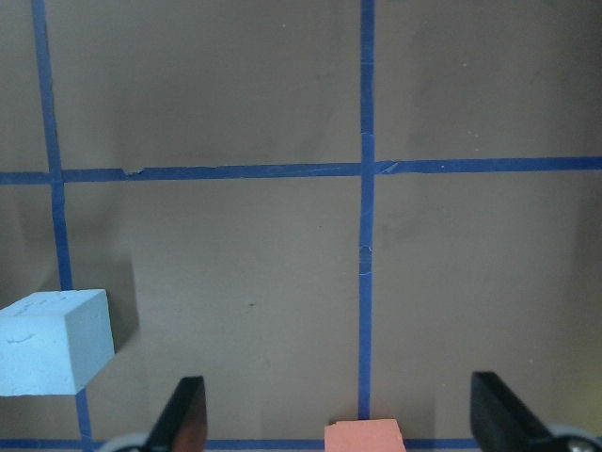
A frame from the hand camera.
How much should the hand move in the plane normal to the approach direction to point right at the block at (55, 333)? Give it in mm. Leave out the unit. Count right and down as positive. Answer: -180, 27
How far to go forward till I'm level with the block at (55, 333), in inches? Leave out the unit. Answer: 5.2
